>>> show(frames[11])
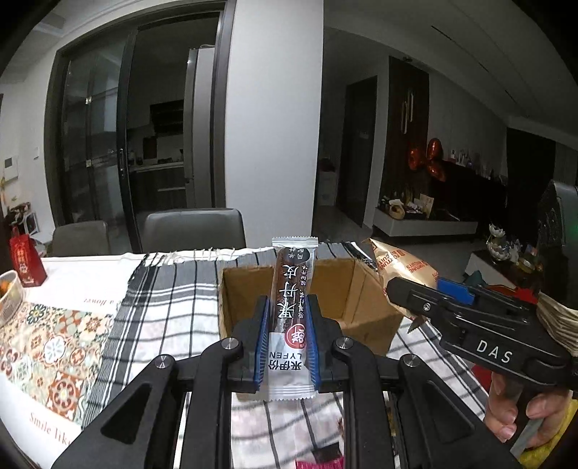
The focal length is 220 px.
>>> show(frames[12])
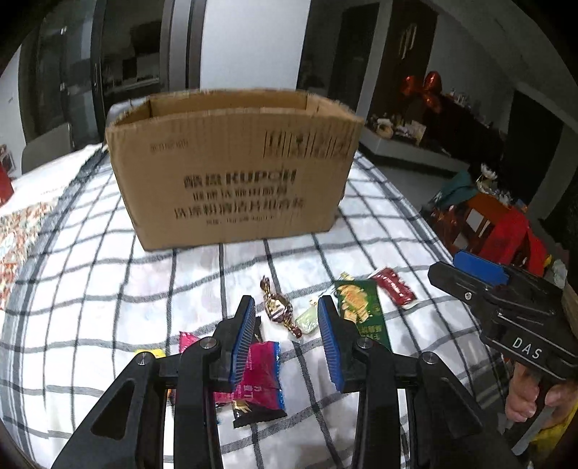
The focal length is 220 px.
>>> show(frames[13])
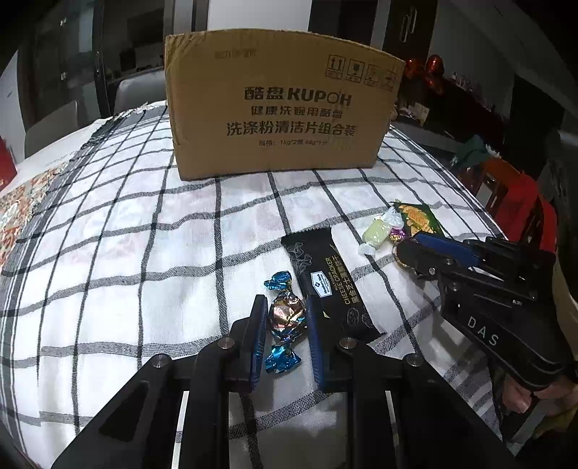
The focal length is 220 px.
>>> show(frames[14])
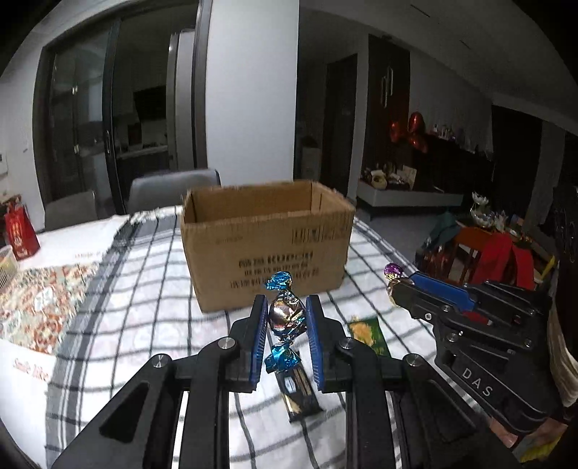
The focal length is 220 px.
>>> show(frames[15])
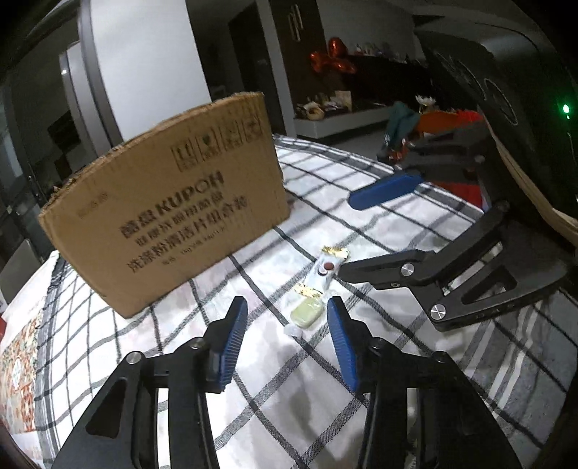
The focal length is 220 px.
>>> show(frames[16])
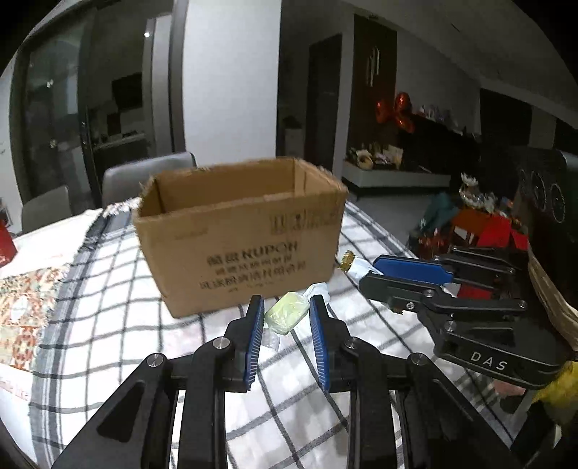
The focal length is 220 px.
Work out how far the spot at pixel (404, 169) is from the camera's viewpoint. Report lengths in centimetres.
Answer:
~236.0 cm
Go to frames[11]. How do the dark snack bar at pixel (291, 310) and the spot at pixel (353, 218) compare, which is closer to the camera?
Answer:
the dark snack bar at pixel (291, 310)
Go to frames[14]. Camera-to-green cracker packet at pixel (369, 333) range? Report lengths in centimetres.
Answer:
~27.0 cm
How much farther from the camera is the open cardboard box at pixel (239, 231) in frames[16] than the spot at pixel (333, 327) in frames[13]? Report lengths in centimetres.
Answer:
12.6 cm
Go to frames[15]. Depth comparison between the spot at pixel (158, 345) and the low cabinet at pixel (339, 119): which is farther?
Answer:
the low cabinet at pixel (339, 119)
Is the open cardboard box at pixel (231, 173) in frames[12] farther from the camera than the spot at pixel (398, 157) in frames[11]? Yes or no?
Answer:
no
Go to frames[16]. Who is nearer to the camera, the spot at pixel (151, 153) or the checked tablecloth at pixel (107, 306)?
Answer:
the checked tablecloth at pixel (107, 306)
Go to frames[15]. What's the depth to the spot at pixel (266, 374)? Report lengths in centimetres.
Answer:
~13.9 cm
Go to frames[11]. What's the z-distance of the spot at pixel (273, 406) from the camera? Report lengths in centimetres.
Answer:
~26.3 cm
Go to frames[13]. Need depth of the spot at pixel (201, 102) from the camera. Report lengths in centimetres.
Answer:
~14.7 cm
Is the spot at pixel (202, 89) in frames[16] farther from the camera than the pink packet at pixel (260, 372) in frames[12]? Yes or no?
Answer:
yes
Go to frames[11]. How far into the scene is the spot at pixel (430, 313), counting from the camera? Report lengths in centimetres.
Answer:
~10.9 cm
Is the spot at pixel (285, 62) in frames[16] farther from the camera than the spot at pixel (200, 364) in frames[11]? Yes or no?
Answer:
yes
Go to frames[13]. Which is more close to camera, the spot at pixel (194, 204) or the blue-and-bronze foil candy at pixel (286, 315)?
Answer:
the blue-and-bronze foil candy at pixel (286, 315)
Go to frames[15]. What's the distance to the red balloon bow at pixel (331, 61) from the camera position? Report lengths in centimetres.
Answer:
~184.7 cm
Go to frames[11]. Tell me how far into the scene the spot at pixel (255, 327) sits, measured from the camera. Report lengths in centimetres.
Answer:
~9.1 cm
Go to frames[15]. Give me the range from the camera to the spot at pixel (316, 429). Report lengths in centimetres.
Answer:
~10.4 cm
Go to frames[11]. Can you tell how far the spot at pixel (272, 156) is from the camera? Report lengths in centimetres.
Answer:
~130.4 cm
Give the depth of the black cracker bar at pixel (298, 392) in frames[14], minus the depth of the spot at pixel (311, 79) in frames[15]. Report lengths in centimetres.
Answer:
-179.5 cm
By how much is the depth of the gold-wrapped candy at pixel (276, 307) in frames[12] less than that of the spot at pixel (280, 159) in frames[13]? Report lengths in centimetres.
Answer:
3.1 cm
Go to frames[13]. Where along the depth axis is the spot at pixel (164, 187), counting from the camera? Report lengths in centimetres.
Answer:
~20.0 cm
